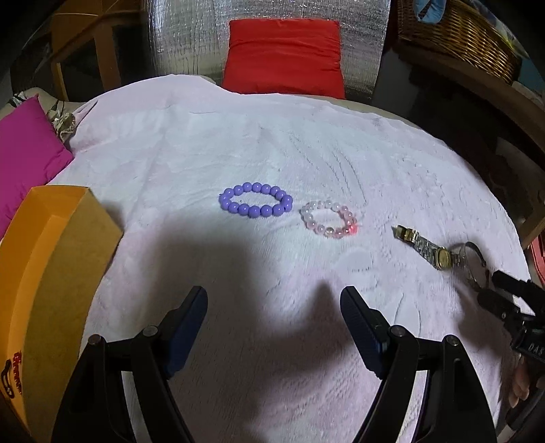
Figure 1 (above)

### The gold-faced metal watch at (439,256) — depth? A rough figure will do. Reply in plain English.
The z-distance from the camera to the gold-faced metal watch at (439,256) is 16 centimetres.

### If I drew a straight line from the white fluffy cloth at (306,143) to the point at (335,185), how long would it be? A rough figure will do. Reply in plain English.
The real-world distance between the white fluffy cloth at (306,143) and the point at (335,185) is approximately 9 centimetres.

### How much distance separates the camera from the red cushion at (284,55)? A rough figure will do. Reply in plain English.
Measured from the camera, the red cushion at (284,55) is 49 centimetres away.

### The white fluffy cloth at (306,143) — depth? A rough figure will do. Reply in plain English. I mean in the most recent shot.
From where the picture was taken, the white fluffy cloth at (306,143) is about 26 centimetres away.

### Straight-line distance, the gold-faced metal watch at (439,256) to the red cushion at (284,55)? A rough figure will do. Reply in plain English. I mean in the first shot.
The 3D distance between the gold-faced metal watch at (439,256) and the red cushion at (284,55) comes to 69 centimetres.

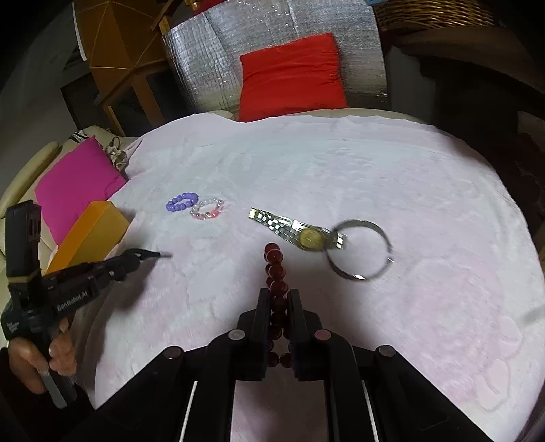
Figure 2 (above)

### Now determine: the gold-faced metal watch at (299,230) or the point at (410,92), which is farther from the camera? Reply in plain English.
For the gold-faced metal watch at (299,230) versus the point at (410,92), the deeper object is the point at (410,92).

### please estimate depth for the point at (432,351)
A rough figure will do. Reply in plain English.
Along the camera's viewing axis, the point at (432,351) is 10 centimetres out.

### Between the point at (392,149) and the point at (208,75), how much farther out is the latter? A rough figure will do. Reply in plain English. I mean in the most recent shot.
How much farther the point at (208,75) is than the point at (392,149) from the camera: 51 centimetres.

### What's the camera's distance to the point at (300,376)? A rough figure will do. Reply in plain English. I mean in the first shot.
In camera coordinates, the point at (300,376) has a depth of 11 centimetres.

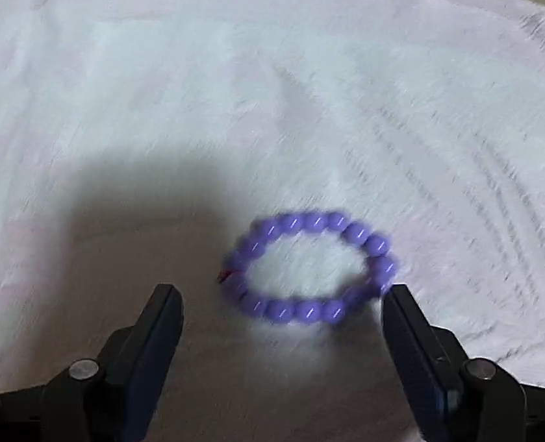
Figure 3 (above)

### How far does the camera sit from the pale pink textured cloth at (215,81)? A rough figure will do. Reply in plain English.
The estimated depth of the pale pink textured cloth at (215,81) from the camera is 21 centimetres.

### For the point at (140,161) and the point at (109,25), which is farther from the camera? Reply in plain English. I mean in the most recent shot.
Between the point at (109,25) and the point at (140,161), the one that lies farther from the camera is the point at (109,25).

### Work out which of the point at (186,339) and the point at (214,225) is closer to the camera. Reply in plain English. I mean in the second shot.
Comparing the point at (186,339) and the point at (214,225), the smaller distance from the camera belongs to the point at (186,339).

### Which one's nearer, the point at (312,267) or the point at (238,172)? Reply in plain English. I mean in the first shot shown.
Between the point at (312,267) and the point at (238,172), the lens is nearest to the point at (312,267).

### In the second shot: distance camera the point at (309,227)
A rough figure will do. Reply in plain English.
Looking through the camera, the point at (309,227) is about 21 centimetres away.

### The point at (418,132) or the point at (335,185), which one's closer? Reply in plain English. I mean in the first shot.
The nearer to the camera, of the point at (335,185) and the point at (418,132), is the point at (335,185).

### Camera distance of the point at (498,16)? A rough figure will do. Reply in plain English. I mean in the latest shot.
Looking through the camera, the point at (498,16) is about 27 centimetres away.

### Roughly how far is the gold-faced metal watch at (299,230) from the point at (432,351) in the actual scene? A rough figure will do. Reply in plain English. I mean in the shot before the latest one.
The direct distance between the gold-faced metal watch at (299,230) and the point at (432,351) works out to 16 centimetres.

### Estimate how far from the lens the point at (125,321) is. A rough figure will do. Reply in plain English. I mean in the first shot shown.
Seen from the camera, the point at (125,321) lies at a depth of 12 centimetres.

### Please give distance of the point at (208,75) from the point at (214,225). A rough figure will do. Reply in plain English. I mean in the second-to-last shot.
The segment joining the point at (208,75) and the point at (214,225) has a length of 101 centimetres.

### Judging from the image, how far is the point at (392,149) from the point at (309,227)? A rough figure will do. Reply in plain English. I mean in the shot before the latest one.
The real-world distance between the point at (392,149) and the point at (309,227) is approximately 20 centimetres.

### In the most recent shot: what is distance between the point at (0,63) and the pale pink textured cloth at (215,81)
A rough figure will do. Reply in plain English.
In the real scene, the point at (0,63) and the pale pink textured cloth at (215,81) are separated by 21 centimetres, point to point.

